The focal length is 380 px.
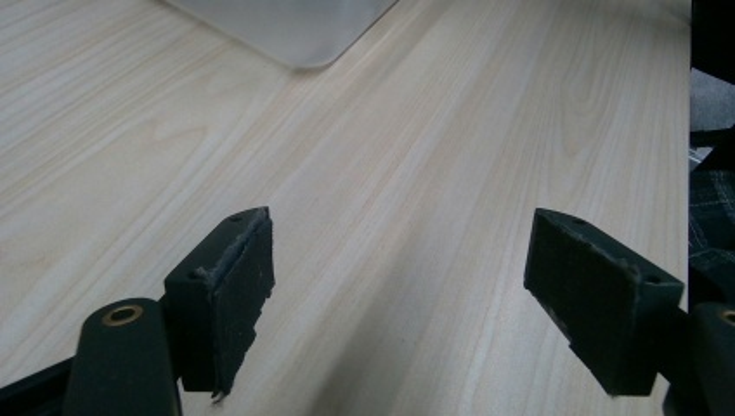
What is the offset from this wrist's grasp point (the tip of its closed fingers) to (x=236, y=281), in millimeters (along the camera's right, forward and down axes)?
(-36, -39, 7)

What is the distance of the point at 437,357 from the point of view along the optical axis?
0.461 feet

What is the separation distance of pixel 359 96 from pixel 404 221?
7.9 centimetres

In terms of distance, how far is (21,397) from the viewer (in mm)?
57

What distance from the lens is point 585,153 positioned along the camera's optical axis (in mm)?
211

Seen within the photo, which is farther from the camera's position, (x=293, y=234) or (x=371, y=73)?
(x=371, y=73)

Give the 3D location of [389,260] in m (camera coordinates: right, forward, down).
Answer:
(0.009, 0.158, 0.022)

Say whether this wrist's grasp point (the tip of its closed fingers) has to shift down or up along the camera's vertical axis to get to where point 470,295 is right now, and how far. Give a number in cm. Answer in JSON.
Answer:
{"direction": "down", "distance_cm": 2.9}

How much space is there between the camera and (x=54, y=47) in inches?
7.41

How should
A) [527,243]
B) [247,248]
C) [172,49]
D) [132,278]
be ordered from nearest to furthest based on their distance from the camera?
[247,248] < [132,278] < [527,243] < [172,49]

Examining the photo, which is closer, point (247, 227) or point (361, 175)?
point (247, 227)

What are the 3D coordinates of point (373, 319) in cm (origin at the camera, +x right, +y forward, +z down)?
(0.2, 14.4, 4.3)

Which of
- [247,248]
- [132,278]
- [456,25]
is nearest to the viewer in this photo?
[247,248]

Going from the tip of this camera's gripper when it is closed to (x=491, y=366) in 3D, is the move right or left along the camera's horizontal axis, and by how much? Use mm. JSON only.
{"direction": "right", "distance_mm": 37}

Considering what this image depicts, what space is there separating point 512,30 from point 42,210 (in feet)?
0.939

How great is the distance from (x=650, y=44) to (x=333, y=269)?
12.04 inches

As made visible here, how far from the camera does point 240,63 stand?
0.668ft

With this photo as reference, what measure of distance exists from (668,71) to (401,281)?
10.53 inches

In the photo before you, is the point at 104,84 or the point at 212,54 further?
the point at 212,54

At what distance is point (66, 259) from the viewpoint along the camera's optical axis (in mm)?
137

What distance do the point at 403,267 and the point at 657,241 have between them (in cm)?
13.4

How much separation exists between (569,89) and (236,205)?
0.214 m

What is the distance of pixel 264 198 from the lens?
16.3 centimetres

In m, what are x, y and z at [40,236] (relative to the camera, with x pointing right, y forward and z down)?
(-0.123, 0.140, 0.011)

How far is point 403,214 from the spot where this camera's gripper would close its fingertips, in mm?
58

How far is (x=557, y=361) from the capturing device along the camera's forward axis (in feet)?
0.482

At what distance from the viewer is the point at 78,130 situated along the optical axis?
0.545ft
